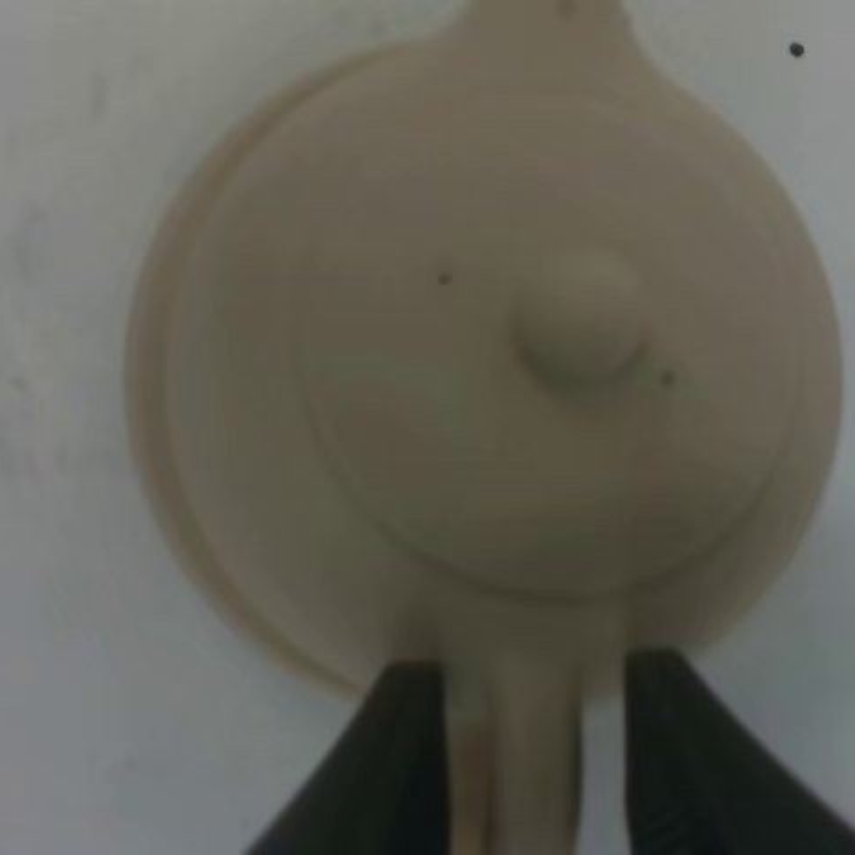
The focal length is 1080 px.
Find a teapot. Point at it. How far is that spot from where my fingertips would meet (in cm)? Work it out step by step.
Where the fingertips would meet: at (507, 698), depth ≈ 12.0 cm
Teapot: at (519, 355), depth ≈ 15.2 cm
Ahead = object depth - fingertip depth = 15.2 - 12.0 = 3.2 cm
Right of the fingertips ≈ 0.2 cm
Down from the fingertips ≈ -4.0 cm
Straight-line distance = √(ahead² + right² + down²) = √(3.2² + 0.2² + (-4.0)²) = 5.1 cm
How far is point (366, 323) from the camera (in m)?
0.15
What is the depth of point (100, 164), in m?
0.18
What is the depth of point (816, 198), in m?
0.20
